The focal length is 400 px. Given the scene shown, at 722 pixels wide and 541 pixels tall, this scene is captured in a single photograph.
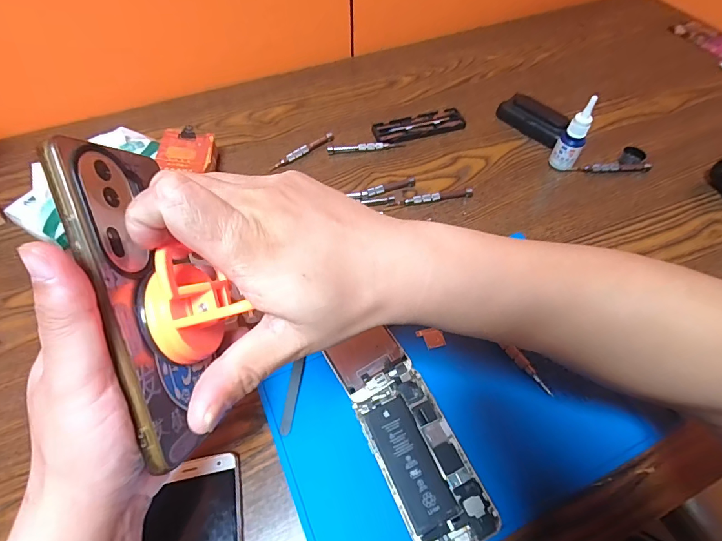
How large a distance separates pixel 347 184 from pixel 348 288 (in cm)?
33.5

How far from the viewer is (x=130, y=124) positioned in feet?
1.910

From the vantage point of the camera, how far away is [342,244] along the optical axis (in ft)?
0.641

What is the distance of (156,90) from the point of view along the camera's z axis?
669mm

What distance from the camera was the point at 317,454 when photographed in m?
0.322

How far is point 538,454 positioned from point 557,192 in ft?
1.035

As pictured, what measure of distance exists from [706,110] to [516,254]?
0.610 m

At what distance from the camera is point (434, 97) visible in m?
0.604

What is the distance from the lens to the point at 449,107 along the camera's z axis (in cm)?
58.5

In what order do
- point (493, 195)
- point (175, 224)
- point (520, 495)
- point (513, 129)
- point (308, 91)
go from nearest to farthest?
point (175, 224), point (520, 495), point (493, 195), point (513, 129), point (308, 91)

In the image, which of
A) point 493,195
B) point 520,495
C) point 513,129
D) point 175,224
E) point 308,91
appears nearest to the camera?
point 175,224

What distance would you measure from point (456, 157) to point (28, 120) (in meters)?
0.607

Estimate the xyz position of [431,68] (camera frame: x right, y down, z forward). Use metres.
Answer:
(0.115, -0.329, 0.647)

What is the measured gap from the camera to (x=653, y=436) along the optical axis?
328mm

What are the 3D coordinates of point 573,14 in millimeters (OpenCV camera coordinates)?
(388, -469, 726)

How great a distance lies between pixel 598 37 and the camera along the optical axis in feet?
2.284

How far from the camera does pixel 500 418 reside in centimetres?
33.6

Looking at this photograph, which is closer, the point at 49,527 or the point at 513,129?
the point at 49,527

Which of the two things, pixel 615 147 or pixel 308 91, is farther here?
pixel 308 91

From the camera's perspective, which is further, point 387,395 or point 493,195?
point 493,195

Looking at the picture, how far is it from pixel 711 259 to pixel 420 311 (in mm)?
429

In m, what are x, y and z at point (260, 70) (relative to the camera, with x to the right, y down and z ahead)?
(-0.181, -0.360, 0.714)

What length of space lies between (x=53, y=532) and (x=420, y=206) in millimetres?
415
